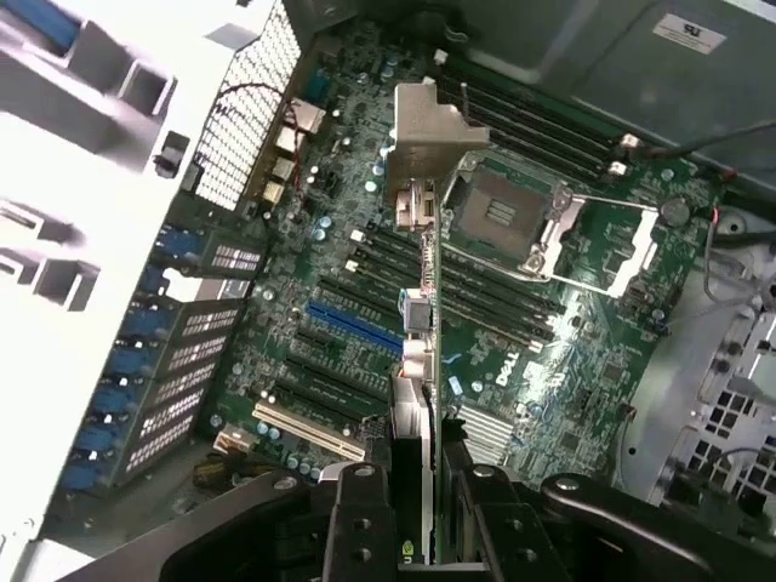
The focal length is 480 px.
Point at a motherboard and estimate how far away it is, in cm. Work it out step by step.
Position in the image: (572, 239)
Edges: (267, 224), (644, 369)
Apparent size = √((644 - 267)² + (369 - 224)²) = 404 px
Real size ≈ 29.4 cm
Depth = focal length × real size / apparent size = 480 × 29.4 / 404 = 34.9 cm
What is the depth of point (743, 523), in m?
0.278
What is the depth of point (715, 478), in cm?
32.6
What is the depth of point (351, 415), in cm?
34.4
